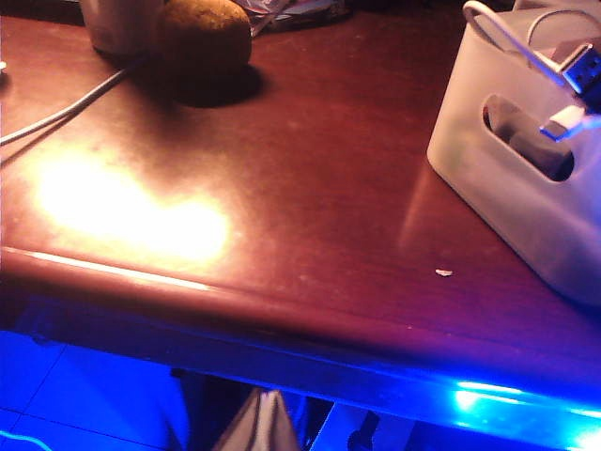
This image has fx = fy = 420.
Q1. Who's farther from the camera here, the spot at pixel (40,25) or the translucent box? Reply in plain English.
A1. My answer is the spot at pixel (40,25).

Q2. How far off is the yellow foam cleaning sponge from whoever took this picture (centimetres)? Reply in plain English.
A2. I can't find the yellow foam cleaning sponge in this picture.

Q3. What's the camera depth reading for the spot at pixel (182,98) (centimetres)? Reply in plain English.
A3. It's 31.3 centimeters away.

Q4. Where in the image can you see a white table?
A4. I can't answer that: there isn't a white table in the photo.

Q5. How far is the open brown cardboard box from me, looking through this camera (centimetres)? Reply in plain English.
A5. There isn't an open brown cardboard box in this view.

